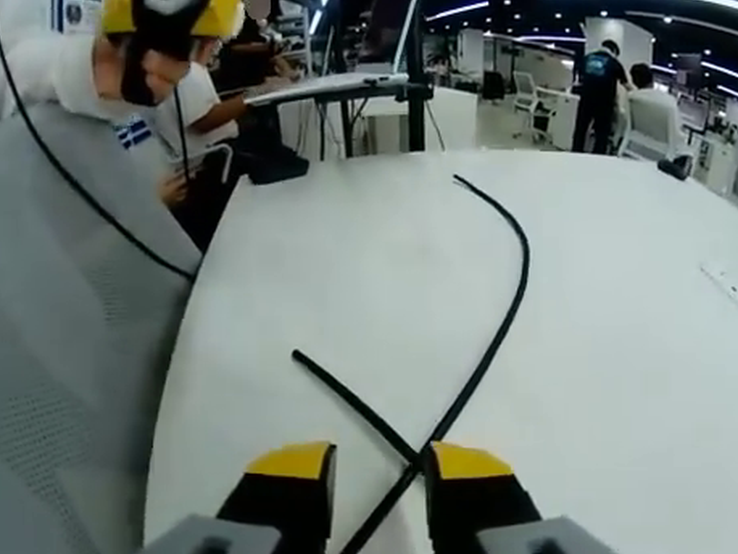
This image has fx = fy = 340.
Work out how far the table at [643, 392] is from the camera's viewpoint.
Roughly 16.6 centimetres.

Work out how far the spot at [192, 243] is from the camera's viewpoint.
Roughly 34.2 centimetres.

Work out how far the spot at [331, 226] is from the camera's viewpoint.
Roughly 37.5 centimetres.

Work out how far the spot at [245, 464] is from the camera's viewpoint.
Roughly 15.8 centimetres.

Work out how far the spot at [136, 322] is from the camera's viewpoint.
Roughly 23.4 centimetres.

Work out how far the spot at [160, 366] is from the camera's viewpoint.
Roughly 23.6 centimetres.

Guess how far the spot at [648, 298] is from the lens.
It's about 24.0 centimetres away.

